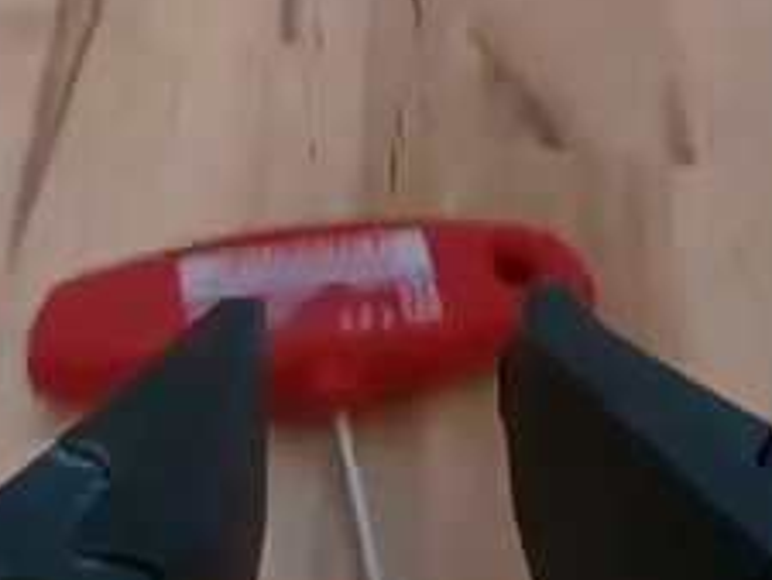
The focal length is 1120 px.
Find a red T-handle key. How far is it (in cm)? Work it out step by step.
Pixel: (392, 293)
Opposite edges: (300, 227), (319, 411)
Apparent span = √((319 − 300)² + (411 − 227)²) = 185 px
Actual span ≈ 2.6 cm
Distance from the camera = focal length × actual span / apparent span = 1120 × 2.6 / 185 = 15.7 cm
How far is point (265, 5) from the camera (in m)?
0.217
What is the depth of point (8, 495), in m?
0.067
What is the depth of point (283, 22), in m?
0.214
